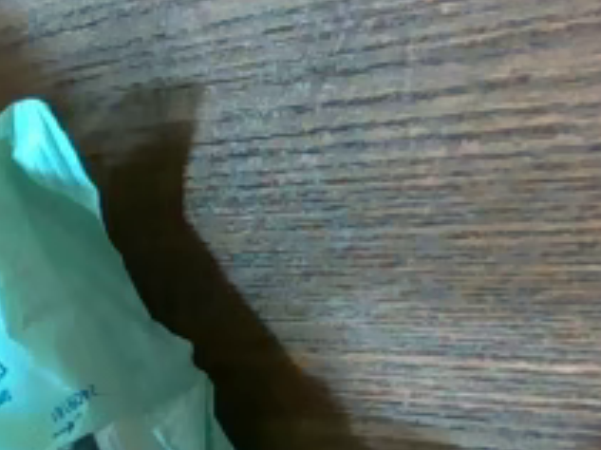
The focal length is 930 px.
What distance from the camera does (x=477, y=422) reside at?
0.10 metres

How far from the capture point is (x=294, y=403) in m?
0.11

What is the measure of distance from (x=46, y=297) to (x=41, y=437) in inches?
0.62

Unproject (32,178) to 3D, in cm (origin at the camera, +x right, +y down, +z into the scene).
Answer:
(-3.2, -0.6, 10.8)

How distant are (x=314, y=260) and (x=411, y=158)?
1.6 cm

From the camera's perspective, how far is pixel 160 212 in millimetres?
118

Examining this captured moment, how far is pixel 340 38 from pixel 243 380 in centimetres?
4.3

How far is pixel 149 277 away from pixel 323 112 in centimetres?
3.2

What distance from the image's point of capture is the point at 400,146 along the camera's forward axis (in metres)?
0.10

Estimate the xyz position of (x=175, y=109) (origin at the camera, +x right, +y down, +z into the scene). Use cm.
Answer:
(-1.6, -1.4, 11.5)

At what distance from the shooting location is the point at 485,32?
0.10 metres

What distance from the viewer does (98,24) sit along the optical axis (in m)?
0.12

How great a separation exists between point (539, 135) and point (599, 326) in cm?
2.0

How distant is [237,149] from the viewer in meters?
0.11

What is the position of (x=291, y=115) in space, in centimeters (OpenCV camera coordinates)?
(-0.2, -1.2, 10.9)

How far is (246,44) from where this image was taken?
0.11 metres

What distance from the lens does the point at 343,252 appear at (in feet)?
0.36

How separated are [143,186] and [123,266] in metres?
0.01
